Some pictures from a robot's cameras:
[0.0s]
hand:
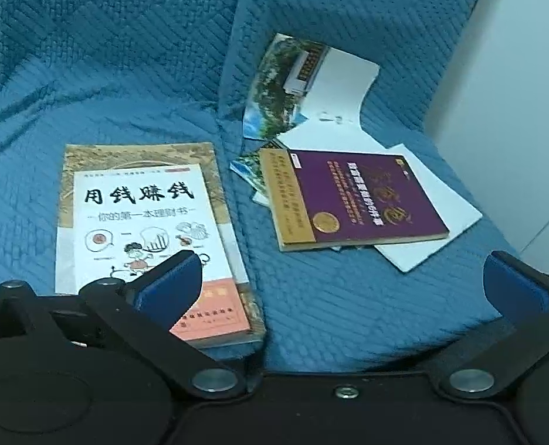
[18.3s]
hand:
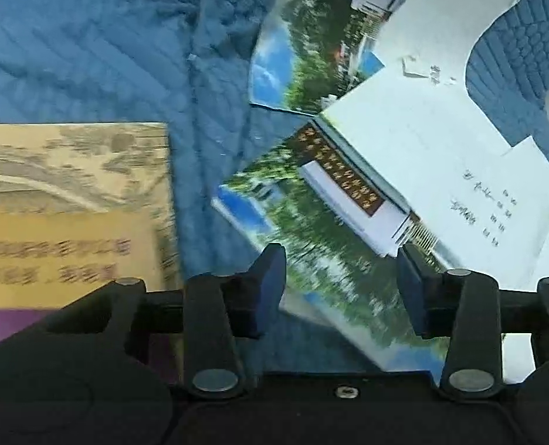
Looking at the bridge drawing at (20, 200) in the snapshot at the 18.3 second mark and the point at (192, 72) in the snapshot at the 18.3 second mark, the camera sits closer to the bridge drawing at (20, 200) in the snapshot at the 18.3 second mark.
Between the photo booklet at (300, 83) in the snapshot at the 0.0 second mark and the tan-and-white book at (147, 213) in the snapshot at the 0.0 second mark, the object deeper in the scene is the photo booklet.
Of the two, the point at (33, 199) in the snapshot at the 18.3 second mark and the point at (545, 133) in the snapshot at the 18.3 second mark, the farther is the point at (545, 133) in the snapshot at the 18.3 second mark.
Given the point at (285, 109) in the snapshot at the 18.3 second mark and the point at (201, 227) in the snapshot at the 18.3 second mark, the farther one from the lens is the point at (285, 109) in the snapshot at the 18.3 second mark.
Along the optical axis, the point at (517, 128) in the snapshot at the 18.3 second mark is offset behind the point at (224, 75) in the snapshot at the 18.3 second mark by 102 mm.
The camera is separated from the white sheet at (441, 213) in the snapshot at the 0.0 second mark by 587 mm.
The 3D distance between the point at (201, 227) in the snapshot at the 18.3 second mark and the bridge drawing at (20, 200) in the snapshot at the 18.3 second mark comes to 90 mm.
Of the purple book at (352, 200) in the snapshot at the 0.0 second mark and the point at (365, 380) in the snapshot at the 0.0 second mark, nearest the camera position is the point at (365, 380) in the snapshot at the 0.0 second mark.
